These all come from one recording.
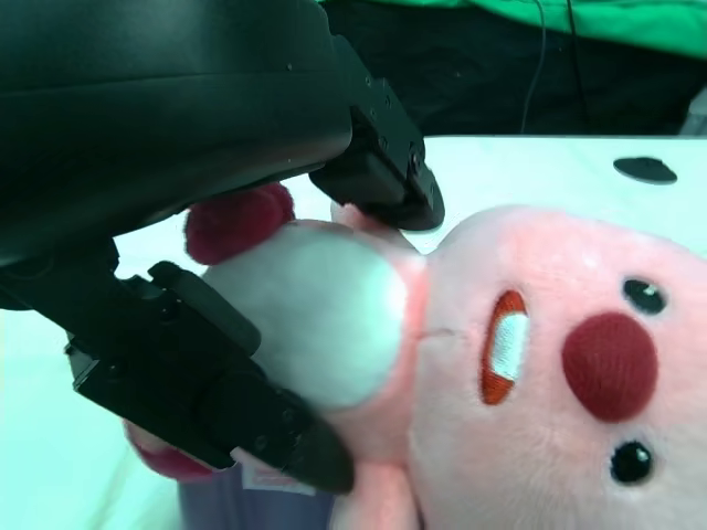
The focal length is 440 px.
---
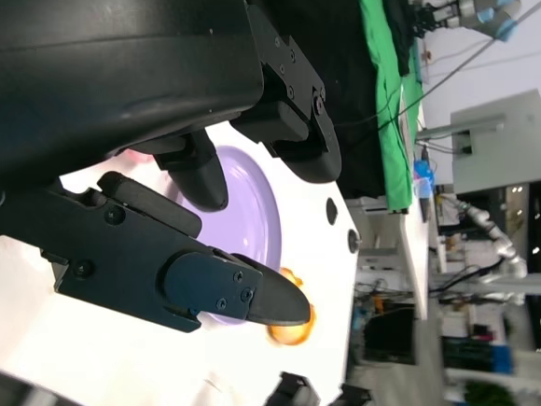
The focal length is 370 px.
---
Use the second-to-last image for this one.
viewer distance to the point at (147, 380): 8 centimetres
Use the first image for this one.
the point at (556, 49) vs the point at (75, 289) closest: the point at (75, 289)
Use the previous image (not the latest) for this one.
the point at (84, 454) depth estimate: 19 centimetres
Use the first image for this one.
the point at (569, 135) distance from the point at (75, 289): 82 centimetres
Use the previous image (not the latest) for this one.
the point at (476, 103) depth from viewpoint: 71 centimetres
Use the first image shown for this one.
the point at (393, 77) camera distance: 70 centimetres
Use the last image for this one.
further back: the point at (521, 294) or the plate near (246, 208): the point at (521, 294)
